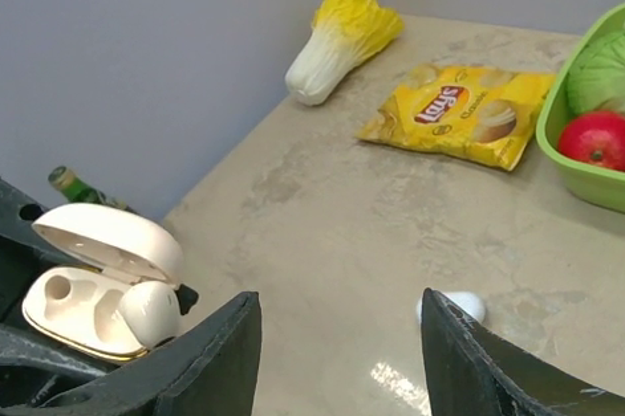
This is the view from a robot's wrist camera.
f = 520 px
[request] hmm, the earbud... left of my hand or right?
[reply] Easy: left.
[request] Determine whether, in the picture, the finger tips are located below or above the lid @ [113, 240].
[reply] The finger tips appear below the lid @ [113, 240] in the picture.
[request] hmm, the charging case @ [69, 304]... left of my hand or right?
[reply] Easy: left.
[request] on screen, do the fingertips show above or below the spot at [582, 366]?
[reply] The fingertips appear above the spot at [582, 366] in the photo.
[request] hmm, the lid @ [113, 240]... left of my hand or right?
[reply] Easy: left.
